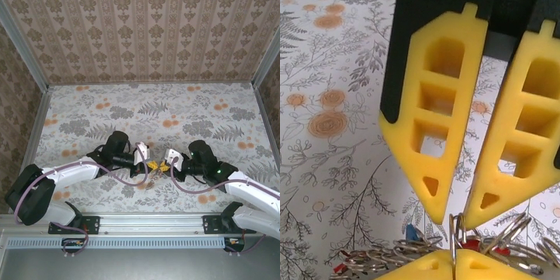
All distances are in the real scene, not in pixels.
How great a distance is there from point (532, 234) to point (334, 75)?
28.6 cm

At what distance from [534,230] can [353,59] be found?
301 millimetres

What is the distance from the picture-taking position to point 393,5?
0.502 metres

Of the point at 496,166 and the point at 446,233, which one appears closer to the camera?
the point at 496,166

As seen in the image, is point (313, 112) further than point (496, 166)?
Yes

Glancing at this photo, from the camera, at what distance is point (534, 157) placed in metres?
0.089

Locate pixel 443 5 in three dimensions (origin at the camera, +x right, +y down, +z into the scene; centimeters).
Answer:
(0.7, -3.7, 8.5)

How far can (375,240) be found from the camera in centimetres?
23.6

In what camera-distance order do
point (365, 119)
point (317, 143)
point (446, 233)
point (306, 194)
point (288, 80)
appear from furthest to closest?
1. point (288, 80)
2. point (365, 119)
3. point (317, 143)
4. point (306, 194)
5. point (446, 233)

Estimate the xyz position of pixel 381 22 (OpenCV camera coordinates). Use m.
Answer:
(-0.056, -0.174, 0.465)

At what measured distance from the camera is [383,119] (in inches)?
3.62

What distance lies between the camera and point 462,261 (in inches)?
3.13

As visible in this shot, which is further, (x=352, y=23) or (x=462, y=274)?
(x=352, y=23)

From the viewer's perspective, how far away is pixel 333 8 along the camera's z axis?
0.496m

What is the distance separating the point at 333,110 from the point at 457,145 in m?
0.270

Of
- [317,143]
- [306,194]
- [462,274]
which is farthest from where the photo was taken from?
[317,143]

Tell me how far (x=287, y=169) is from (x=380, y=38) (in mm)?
237

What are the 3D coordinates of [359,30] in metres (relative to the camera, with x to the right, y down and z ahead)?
(-0.086, -0.157, 0.450)

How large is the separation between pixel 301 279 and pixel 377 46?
30.6 centimetres

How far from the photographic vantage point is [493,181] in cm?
8.9

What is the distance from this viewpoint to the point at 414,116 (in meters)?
0.090

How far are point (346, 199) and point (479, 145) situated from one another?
135 millimetres

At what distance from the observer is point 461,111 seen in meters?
0.087
